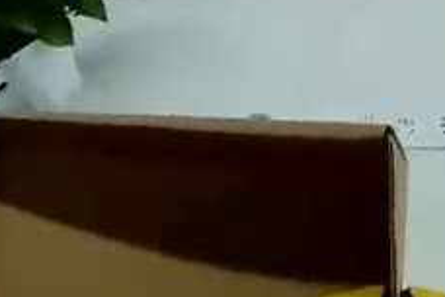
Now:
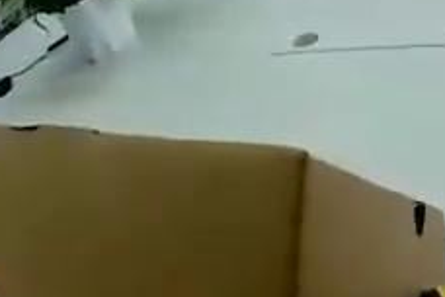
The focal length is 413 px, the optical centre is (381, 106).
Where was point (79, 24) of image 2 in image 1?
[15, 77]
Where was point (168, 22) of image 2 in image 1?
[117, 68]
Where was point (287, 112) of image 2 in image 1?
hidden
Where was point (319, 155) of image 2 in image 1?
out of view
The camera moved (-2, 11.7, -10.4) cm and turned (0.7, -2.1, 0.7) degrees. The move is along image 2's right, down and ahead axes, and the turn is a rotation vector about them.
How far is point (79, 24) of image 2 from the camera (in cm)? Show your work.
In image 1: (15, 77)
Lens distortion: too large to triangulate
Estimated depth ≈ 60.5 cm
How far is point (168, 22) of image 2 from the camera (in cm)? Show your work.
In image 1: (117, 68)
Lens distortion: too large to triangulate
Estimated depth ≈ 73.7 cm
